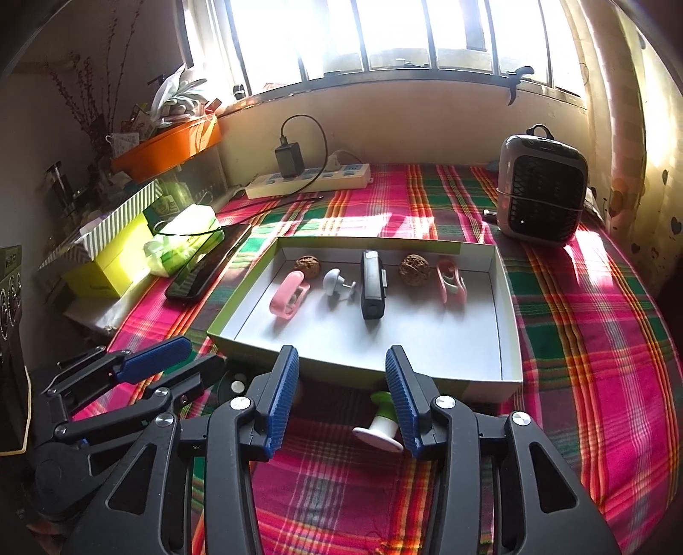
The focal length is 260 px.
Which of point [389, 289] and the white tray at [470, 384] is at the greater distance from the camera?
point [389, 289]
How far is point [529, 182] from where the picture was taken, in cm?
21.8 cm
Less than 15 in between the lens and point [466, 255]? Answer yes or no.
yes
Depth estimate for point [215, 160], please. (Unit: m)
0.539 m
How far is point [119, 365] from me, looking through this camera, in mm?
114 mm
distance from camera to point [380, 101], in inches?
17.2 in
